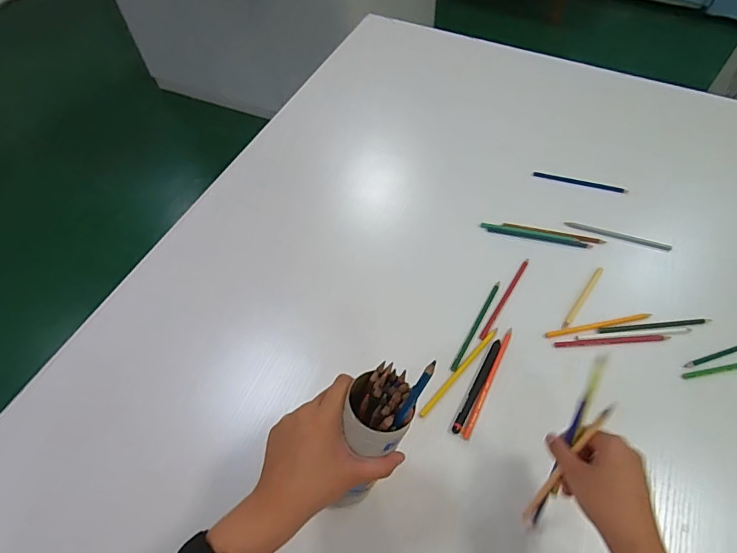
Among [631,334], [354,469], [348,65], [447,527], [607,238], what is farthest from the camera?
[348,65]

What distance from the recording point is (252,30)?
207.5 cm

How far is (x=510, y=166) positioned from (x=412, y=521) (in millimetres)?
631

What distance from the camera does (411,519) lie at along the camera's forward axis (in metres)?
0.47

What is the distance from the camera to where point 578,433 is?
15.89 inches

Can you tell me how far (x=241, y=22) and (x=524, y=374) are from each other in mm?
2128

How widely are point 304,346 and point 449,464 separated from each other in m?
0.33

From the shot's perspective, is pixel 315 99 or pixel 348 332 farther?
pixel 315 99

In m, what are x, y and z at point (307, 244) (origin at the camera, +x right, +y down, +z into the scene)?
(-0.104, -0.057, 0.769)

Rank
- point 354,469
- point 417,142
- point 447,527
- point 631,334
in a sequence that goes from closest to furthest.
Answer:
point 354,469 → point 447,527 → point 631,334 → point 417,142

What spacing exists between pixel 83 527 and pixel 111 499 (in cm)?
3.7

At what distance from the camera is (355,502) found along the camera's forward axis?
0.48 m

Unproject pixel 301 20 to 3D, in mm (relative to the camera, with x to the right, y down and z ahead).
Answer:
(-291, -1138, 1960)

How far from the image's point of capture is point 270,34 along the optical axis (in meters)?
2.06

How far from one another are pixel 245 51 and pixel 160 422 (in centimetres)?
202.7

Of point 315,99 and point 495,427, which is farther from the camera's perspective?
point 315,99

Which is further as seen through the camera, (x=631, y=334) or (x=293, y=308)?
(x=293, y=308)

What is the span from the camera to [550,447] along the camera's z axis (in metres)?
0.41

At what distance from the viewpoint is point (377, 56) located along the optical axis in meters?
0.99

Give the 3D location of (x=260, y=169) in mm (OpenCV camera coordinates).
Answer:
(-188, -189, 787)

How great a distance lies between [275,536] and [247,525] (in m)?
0.02

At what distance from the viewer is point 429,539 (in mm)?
460

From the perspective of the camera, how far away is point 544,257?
65.1 cm
